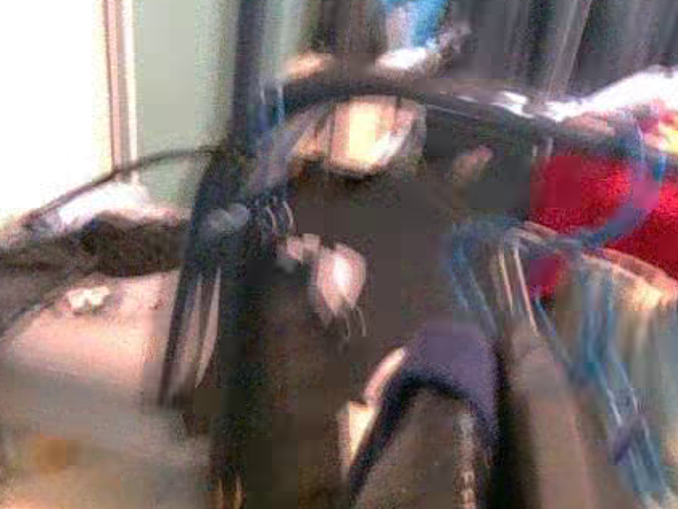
(1) Which is closest to the camera between point (x=435, y=435) and point (x=86, y=218)?
1. point (x=435, y=435)
2. point (x=86, y=218)
Solution: 1
(2) Compare point (x=504, y=424) with point (x=94, y=276): which one is closer to the camera?
1. point (x=94, y=276)
2. point (x=504, y=424)
Solution: 2
(3) What depth would a depth sensor at the camera report for point (x=545, y=401)?
1. 10.8 centimeters
2. 7.2 centimeters
Solution: 2
(4) Is point (x=103, y=52) set back farther from the camera than point (x=361, y=500)?
1. Yes
2. No
Solution: 1
(5) Can you estimate how far point (x=545, y=401) is from point (x=94, y=276)?
1. 28.0 centimeters
2. 203.9 centimeters
3. 105.1 centimeters
4. 54.2 centimeters
Solution: 3
(6) How far is point (x=361, y=500) to point (x=504, y=424)?
1. 7.9 centimeters
2. 16.5 centimeters
3. 3.8 centimeters
4. 1.8 centimeters
Solution: 4
